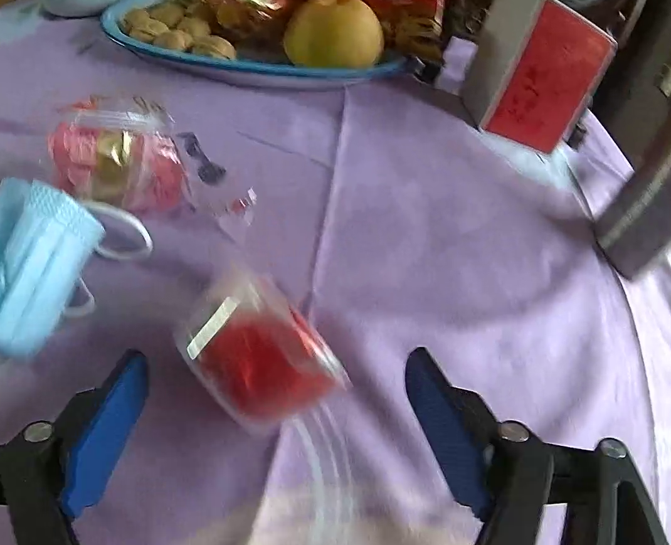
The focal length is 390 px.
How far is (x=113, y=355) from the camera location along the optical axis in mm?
121

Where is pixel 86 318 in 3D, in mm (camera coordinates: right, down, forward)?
(-94, 19, 126)

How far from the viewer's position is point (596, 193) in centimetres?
32.4

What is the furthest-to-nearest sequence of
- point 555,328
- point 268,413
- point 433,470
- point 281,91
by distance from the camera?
point 281,91
point 555,328
point 433,470
point 268,413

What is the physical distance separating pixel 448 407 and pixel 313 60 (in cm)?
26.9

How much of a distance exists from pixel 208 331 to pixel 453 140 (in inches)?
10.06

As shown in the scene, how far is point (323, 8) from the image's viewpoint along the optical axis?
0.252 meters

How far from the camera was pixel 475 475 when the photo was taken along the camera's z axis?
7.0 cm

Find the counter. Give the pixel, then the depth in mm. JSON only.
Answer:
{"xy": [465, 233], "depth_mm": 218}

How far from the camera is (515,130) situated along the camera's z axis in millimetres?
314

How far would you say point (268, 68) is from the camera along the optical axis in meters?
0.237

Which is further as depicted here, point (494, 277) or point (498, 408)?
point (494, 277)

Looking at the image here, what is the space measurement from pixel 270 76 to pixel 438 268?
175 millimetres

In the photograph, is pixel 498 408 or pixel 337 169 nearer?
pixel 498 408

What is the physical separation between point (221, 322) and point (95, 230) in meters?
0.068

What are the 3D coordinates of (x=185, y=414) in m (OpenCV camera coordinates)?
(-0.049, 0.049, 0.119)

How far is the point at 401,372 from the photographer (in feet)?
0.496

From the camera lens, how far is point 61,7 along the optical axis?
0.269 m

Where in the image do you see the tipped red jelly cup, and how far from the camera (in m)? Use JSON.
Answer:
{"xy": [261, 359], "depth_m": 0.099}
